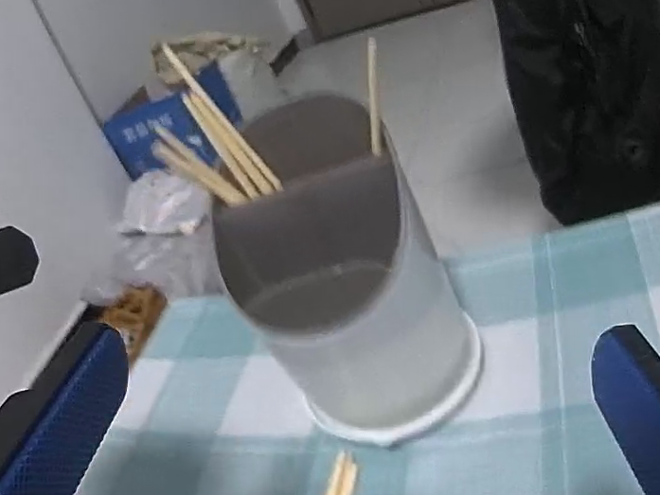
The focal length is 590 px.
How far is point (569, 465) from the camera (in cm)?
25.6
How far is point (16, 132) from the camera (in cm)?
121.9
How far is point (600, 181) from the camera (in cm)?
52.5
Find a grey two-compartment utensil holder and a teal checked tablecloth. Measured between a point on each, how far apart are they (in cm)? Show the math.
Grey two-compartment utensil holder: at (347, 291), depth: about 28.0 cm
Teal checked tablecloth: at (537, 452), depth: about 27.0 cm
Offset across the image: about 13.3 cm
Depth offset = 28.0 - 27.0 = 1.0 cm
Straight-line distance = sqrt(offset across the image^2 + depth offset^2) = sqrt(13.3^2 + 1.0^2) = 13.3 cm
